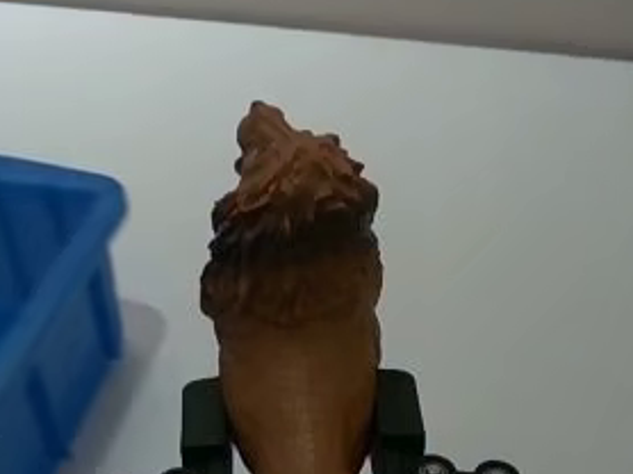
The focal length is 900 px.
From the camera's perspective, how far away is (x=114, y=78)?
50.4 centimetres

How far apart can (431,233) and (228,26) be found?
8.50 inches

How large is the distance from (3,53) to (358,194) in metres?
0.431

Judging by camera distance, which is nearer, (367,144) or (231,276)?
(231,276)

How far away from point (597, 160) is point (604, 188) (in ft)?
0.070

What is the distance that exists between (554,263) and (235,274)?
10.32 inches

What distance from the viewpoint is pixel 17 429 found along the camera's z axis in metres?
0.276

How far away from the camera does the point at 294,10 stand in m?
0.548

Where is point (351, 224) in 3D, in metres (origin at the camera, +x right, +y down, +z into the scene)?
(0.006, -0.002, 0.155)

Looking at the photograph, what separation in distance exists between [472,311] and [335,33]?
24.2 cm

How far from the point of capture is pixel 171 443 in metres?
0.323

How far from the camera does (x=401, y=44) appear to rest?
20.71 inches

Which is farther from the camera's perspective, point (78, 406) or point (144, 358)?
point (144, 358)

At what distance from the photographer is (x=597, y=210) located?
417 millimetres

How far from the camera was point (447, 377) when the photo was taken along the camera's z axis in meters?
0.348

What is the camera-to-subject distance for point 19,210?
0.327 metres

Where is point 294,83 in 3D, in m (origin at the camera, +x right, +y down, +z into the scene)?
(-0.012, -0.086, 0.498)

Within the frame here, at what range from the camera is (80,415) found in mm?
326

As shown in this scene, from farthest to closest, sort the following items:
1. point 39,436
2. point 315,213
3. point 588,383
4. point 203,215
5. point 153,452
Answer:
1. point 203,215
2. point 588,383
3. point 153,452
4. point 39,436
5. point 315,213

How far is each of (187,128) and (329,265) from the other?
1.068 ft

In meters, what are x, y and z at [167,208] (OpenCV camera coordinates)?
(-0.070, -0.014, 0.420)

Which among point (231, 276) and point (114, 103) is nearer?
point (231, 276)

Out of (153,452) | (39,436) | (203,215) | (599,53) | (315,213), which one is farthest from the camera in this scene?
(599,53)
